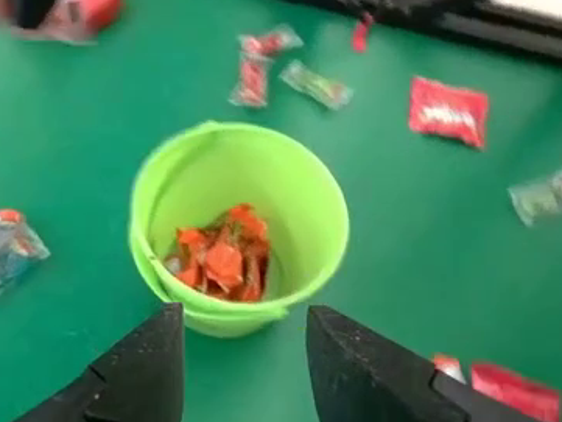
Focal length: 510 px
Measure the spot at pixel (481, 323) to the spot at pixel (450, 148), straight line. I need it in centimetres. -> 19.4 cm
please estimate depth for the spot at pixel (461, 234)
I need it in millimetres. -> 515 mm
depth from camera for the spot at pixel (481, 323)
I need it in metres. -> 0.467 m
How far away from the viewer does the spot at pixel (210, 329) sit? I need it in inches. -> 15.3 in
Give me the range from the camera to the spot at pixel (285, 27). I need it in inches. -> 24.7 in
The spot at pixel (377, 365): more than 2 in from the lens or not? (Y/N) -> Y
